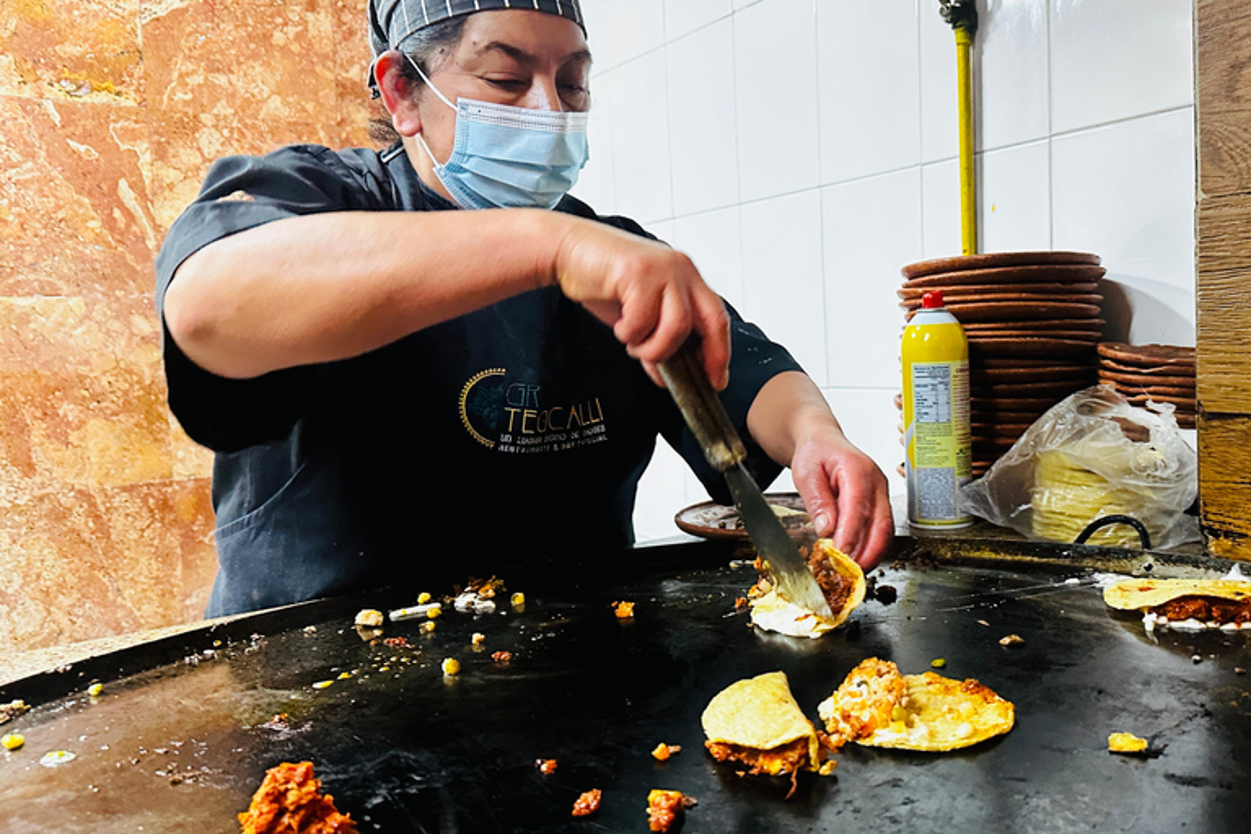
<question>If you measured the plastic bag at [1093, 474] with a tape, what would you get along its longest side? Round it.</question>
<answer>23 cm</answer>
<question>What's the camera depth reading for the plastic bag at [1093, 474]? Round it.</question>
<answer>123 cm</answer>
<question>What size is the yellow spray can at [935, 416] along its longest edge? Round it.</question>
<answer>25 cm</answer>
